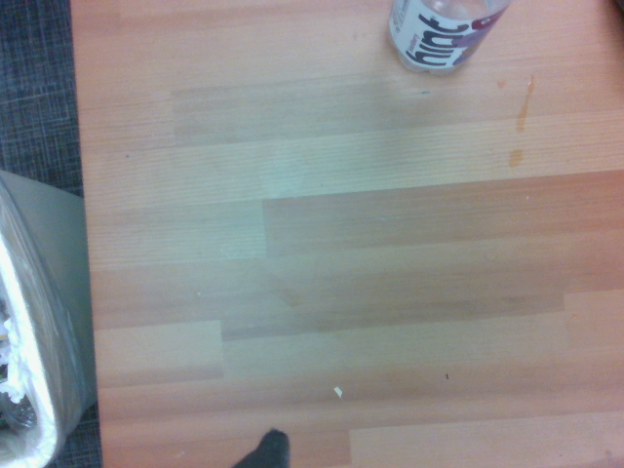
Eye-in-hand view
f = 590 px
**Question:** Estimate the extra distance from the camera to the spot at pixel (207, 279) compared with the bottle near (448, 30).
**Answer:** About 9.0 cm further away.

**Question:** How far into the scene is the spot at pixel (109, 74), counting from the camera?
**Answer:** The camera is 42.9 cm from the spot at pixel (109, 74).

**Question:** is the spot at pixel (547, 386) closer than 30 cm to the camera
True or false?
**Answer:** False

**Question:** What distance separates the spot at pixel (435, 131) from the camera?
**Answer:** Roughly 42.2 cm from the viewpoint.

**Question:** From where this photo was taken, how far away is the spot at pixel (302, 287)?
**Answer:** It's about 42.8 cm away.

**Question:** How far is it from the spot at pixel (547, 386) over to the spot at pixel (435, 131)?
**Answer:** That's roughly 19.8 cm.

